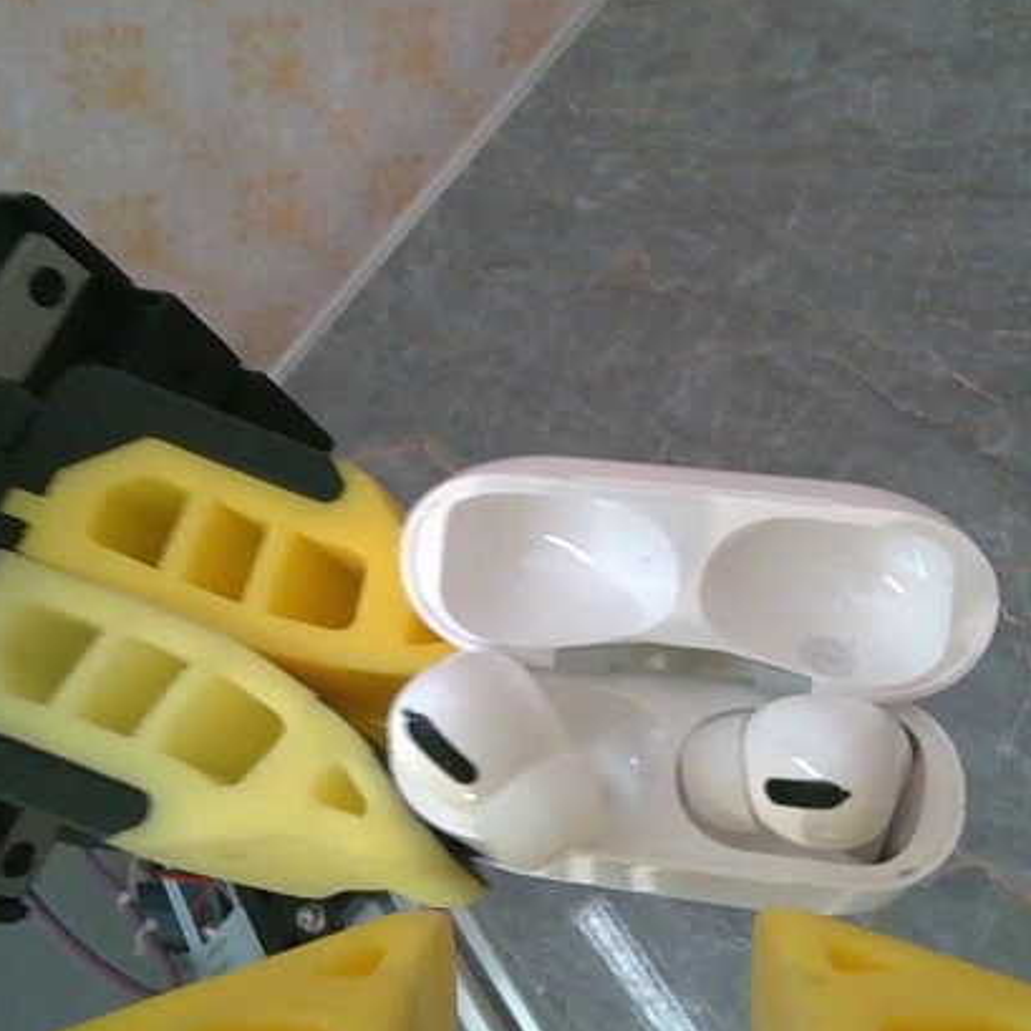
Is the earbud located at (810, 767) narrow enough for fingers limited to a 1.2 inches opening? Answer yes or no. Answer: Yes.
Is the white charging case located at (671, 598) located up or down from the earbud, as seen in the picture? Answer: Up.
